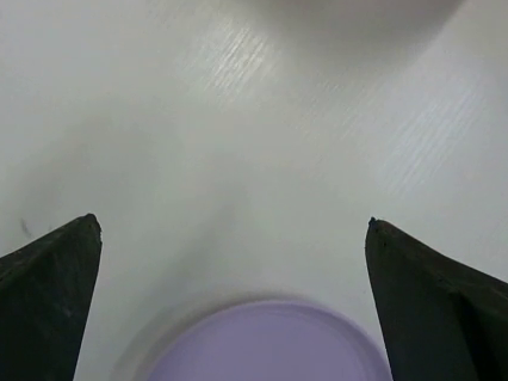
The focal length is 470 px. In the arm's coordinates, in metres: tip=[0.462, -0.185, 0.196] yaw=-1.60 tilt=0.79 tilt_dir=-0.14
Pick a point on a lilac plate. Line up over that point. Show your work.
Lilac plate: at (270, 380)
Going straight down, the gripper lands at: (217, 177)
Error right in the picture ≈ 0.039 m
Error up in the picture ≈ -0.156 m
Picture right, in the arm's axes = (cos(yaw), sin(yaw)) = (cos(-1.60), sin(-1.60)) = (-0.029, -1.000)
Picture up, in the arm's axes = (-sin(yaw), cos(yaw)) = (1.000, -0.029)
Move = error right * picture right + error up * picture up = 0.039 * (-0.029, -1.000) + (-0.156) * (1.000, -0.029) = (-0.157, -0.034) m
Goal = tip + move = (0.462, -0.185) + (-0.157, -0.034) = (0.305, -0.219) m
Length of the move = sqrt((-0.157)^2 + (-0.034)^2) = 0.161 m
Lined up to begin with (within 0.02 m)? 0.161 >= 0.02, so no
